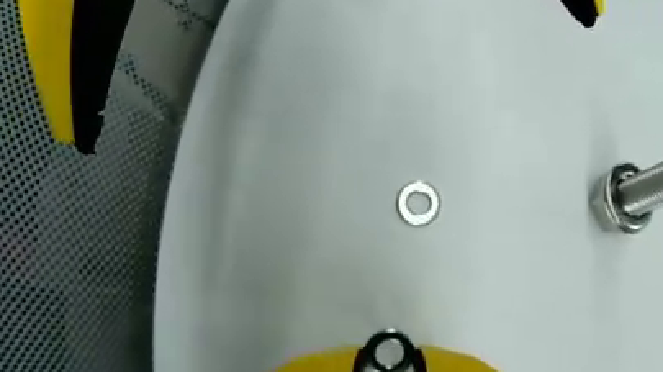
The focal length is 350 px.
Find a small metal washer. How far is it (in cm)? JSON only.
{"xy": [419, 189], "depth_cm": 15.5}
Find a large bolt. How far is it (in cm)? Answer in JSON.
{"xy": [627, 194], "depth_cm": 13.3}
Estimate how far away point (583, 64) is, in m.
0.178
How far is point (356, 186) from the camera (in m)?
0.155
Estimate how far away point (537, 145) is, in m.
0.163
